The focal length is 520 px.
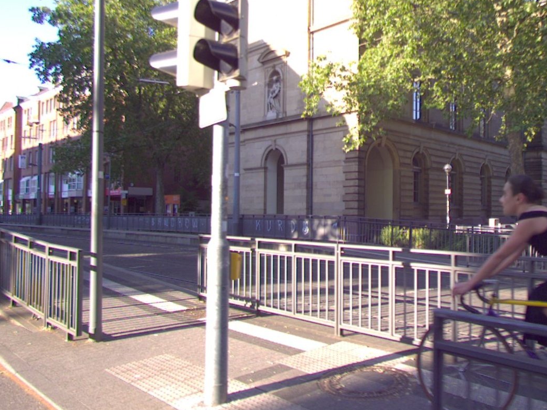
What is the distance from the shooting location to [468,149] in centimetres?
3241

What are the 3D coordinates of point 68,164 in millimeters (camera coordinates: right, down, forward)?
(-15455, -3072, 42601)

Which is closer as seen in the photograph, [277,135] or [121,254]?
[121,254]

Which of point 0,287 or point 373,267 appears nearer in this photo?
point 0,287

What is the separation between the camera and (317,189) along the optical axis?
2727cm

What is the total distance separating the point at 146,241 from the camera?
79.1 feet

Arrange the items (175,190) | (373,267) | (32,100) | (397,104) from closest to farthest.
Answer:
(373,267)
(397,104)
(175,190)
(32,100)

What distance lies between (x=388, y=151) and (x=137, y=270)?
57.7 ft

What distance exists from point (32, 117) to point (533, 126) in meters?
73.5

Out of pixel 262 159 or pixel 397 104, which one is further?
pixel 262 159

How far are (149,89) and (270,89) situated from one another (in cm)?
1238

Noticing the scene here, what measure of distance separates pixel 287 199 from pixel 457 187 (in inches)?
437

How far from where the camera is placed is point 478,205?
3338 centimetres

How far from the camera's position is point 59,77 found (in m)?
41.1

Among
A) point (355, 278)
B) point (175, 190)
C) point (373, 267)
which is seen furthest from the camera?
point (175, 190)

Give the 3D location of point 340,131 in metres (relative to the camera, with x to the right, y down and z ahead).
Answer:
(3.39, -3.55, 25.90)

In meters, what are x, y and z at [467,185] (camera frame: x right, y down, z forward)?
(12.52, -1.22, 32.27)

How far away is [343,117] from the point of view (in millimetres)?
25841

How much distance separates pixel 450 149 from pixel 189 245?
58.3 feet

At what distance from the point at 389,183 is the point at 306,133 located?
5070mm

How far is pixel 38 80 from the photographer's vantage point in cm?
3590

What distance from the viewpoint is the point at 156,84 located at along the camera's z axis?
40.1m

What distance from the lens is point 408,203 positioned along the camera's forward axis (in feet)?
91.0
